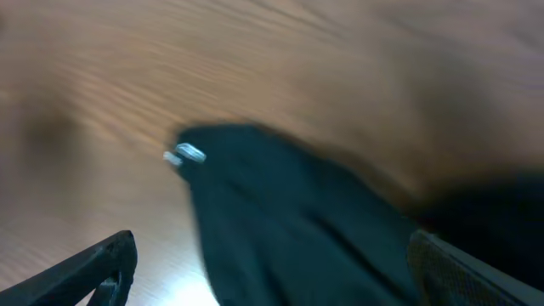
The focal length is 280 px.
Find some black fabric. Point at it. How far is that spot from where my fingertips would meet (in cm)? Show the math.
Where the fingertips would meet: pixel (268, 253), depth ~ 9.5 cm
Black fabric: pixel (304, 237), depth ~ 26.5 cm
Forward = object depth - fingertip depth = 26.5 - 9.5 = 17.0 cm
Right of the fingertips ~ 3.4 cm
Down from the fingertips ~ 4.8 cm
Total distance = sqrt(forward**2 + right**2 + down**2) = sqrt(17.0**2 + 3.4**2 + 4.8**2) = 18.0 cm
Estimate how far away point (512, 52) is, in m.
0.289
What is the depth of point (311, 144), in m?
0.287
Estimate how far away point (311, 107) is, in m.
0.298
